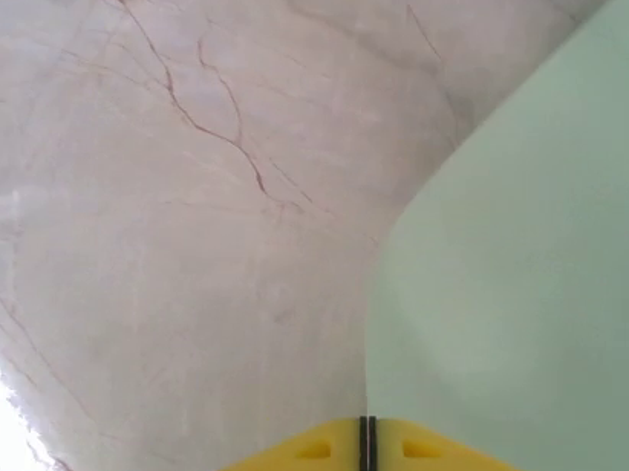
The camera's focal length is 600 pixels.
For the log: distance between the point at (290, 373) and the point at (435, 43)? (in centimeters) Digits only.
Answer: 8.1
How distant is the point at (620, 272) from the point at (325, 344)? (in centimeters) Digits only.
Answer: 6.8
What is the distance between the point at (542, 298) and the point at (325, 297), measured point to point? (in centimeters) Digits only.
Answer: 4.7
For this image, determine the depth of the point at (331, 344). (in centimeters) Digits only.
Answer: 12.6
how far away is the point at (290, 373) from the camera in this shot
(in centimeters) Digits only.
Answer: 12.4
Distance of the point at (325, 297) from the lens? (in centimeters) Digits only.
Answer: 12.7
please estimate depth for the point at (325, 344)
(in centimeters) Digits only.
Answer: 12.6
How far away does the point at (620, 272) sit from the point where this was shot? (in centimeters) Digits only.
Answer: 12.9
